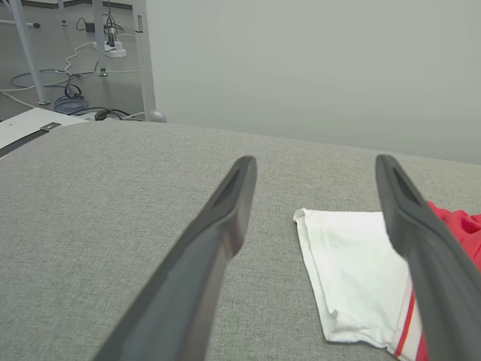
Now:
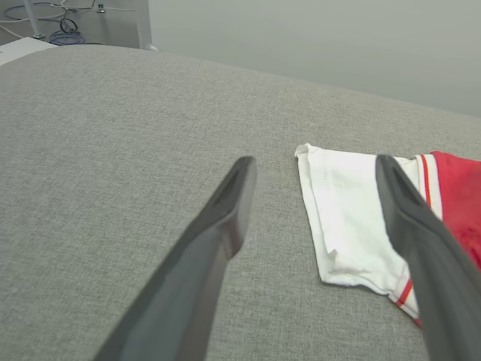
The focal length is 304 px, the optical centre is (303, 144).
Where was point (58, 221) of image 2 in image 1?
[90, 301]
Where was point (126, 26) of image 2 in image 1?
[127, 88]
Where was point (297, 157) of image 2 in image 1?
[296, 222]
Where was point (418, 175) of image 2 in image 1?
hidden
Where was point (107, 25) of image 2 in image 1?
[109, 88]
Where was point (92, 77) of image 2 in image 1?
[108, 156]
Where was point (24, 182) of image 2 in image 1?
[57, 265]
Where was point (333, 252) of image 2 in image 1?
[335, 311]
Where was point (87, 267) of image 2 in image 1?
hidden
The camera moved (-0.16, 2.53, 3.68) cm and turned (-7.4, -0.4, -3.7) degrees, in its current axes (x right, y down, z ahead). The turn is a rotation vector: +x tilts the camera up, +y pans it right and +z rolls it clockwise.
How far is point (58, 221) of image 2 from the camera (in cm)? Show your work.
Same point in image 1: (90, 301)
Lens distortion: too large to triangulate
Depth: about 18.8 cm
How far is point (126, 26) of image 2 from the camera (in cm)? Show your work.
Same point in image 1: (127, 88)
Lens distortion: small
Without the rotation = (127, 88) rotated by (7.4, 0.4, 3.7) degrees = (129, 35)
Disparity in y = 35 - 26 = 9 px, too small to triangulate
Depth: about 131.4 cm
